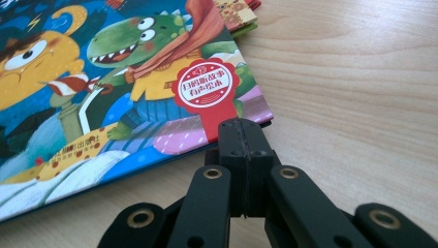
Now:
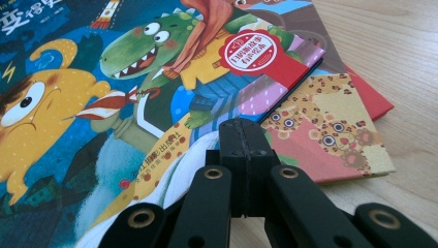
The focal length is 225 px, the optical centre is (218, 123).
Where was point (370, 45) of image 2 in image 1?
out of view
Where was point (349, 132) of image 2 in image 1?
[229, 8]
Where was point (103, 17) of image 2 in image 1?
out of view
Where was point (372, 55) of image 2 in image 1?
out of view
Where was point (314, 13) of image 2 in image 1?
out of view
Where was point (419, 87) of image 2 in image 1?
out of view
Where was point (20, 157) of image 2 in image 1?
out of view
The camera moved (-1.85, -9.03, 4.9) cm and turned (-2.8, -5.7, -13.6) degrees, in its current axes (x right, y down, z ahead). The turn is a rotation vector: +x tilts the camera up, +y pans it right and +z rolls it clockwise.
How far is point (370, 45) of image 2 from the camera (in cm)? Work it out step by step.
Match in image 1: out of view, so can't triangulate
Estimated depth: about 15.4 cm
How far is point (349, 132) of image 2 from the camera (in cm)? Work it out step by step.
Match in image 1: (229, 8)
Lens distortion: small
With the camera's turn undone = (229, 8) rotated by (2.8, 5.7, 13.6) degrees = (281, 1)
Disparity in y = 1 - 132 = -131 px
Pixels from centre = 1 - 123 = -122 px
Depth = (focal length * move down - pixels from centre * move ahead) / disparity = (225 * (-9.03) - (-122) * 4.9) / (-131) = (-2031.75 - (-597.8)) / (-131) = -1433.95 / (-131) = 10.9 cm
